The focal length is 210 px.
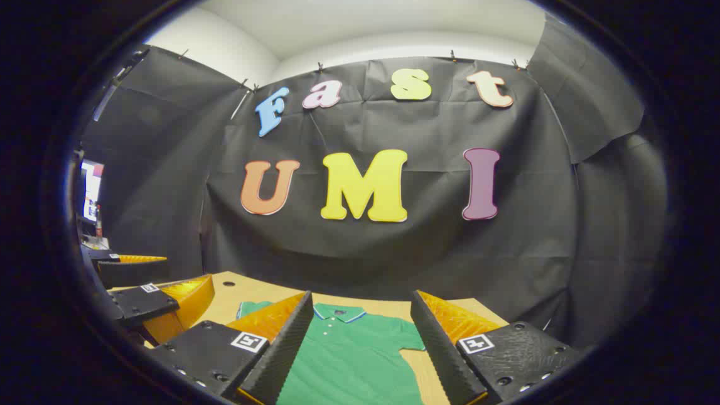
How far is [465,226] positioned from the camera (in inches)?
26.27

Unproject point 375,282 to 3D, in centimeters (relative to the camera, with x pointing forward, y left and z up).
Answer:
(74.5, -6.2, -36.1)

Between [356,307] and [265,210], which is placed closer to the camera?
[356,307]

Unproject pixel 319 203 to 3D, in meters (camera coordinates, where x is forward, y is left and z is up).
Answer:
(0.838, 0.172, -0.003)

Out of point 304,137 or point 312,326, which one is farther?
point 304,137

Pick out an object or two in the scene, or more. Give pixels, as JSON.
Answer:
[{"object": "shirt", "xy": [351, 364]}]

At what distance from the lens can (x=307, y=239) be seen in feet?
2.678

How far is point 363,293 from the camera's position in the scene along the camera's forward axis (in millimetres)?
751

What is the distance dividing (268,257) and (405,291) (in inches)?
24.76

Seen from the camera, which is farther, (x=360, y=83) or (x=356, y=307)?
(x=360, y=83)

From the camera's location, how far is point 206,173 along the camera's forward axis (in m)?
0.938

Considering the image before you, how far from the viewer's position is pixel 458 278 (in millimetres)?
663

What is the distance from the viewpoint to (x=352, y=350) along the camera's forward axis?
0.360 meters

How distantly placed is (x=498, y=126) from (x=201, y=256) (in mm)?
1688

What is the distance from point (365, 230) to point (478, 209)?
1.461 feet

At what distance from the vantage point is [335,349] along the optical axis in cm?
36.2

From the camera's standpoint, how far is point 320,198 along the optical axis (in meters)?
0.841

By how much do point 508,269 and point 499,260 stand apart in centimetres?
6.3
